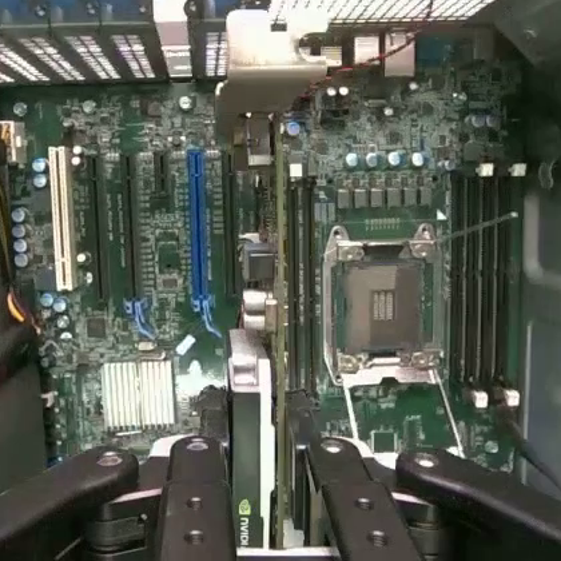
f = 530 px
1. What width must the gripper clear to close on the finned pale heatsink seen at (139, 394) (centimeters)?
4.5cm
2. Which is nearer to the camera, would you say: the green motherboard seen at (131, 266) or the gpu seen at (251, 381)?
The gpu
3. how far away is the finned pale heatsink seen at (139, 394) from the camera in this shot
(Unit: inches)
13.3in
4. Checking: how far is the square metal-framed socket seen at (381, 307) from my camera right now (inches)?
13.3in
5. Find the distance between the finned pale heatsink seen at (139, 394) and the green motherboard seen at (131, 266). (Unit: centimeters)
8.3cm
